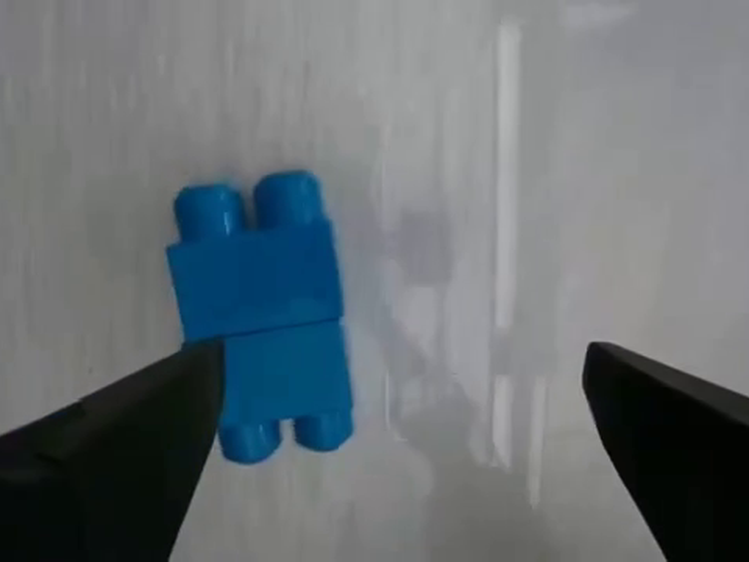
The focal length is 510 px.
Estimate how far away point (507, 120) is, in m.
0.23
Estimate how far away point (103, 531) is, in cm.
6.6
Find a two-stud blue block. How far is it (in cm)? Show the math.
Position in the image: (255, 275)
Endpoints: (184, 331), (341, 306)
Apparent span = sqrt((341 - 184)^2 + (331 - 306)^2) = 159 px
Real span: about 6.3 cm
Depth = focal length * real span / apparent span = 510 * 6.3 / 159 = 20.2 cm
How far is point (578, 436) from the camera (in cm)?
25.1
